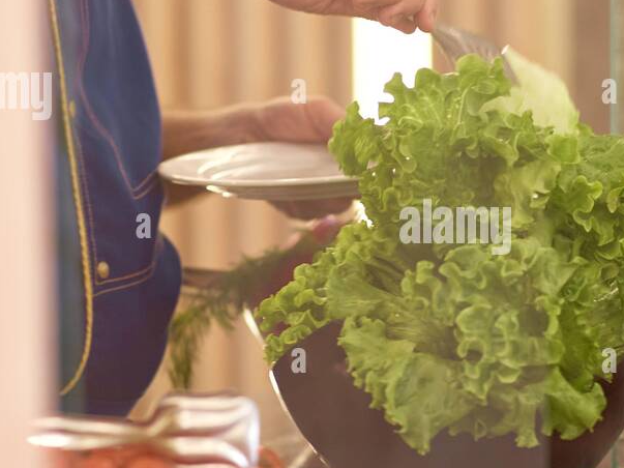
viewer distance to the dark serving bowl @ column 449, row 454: 104.1 cm
